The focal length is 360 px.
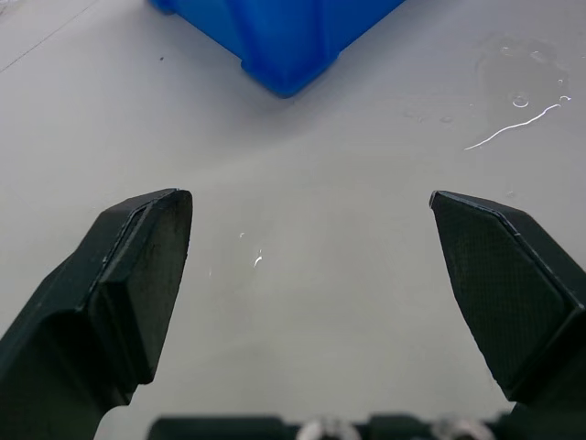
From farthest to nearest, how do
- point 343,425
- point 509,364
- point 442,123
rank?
point 442,123, point 509,364, point 343,425

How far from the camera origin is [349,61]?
0.697 feet

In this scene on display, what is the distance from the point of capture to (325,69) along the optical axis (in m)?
0.213

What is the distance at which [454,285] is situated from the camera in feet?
0.272

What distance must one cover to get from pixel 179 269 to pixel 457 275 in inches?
2.61

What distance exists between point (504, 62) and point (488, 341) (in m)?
0.184

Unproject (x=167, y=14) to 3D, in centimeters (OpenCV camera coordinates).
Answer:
(-10.2, -16.7, 28.9)

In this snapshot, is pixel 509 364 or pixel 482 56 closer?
pixel 509 364

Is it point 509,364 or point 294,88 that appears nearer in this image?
point 509,364

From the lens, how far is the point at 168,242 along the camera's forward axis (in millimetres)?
77

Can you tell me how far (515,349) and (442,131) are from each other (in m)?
0.135

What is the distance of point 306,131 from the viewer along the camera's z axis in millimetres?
195

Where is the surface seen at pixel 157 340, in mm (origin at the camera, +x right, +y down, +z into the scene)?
(-26, 24, 70)

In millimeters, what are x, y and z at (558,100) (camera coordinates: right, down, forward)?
(132, -59, 174)

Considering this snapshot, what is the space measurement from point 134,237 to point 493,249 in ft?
0.227

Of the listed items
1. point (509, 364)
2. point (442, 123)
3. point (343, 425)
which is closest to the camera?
point (343, 425)

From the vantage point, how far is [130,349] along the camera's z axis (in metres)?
0.064

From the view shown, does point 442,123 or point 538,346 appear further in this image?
point 442,123

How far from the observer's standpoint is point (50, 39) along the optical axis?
0.326 m

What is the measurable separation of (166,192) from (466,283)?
0.072m

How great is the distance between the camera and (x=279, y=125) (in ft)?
0.663

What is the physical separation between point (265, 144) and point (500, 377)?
157mm

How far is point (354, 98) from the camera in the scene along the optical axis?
201 millimetres
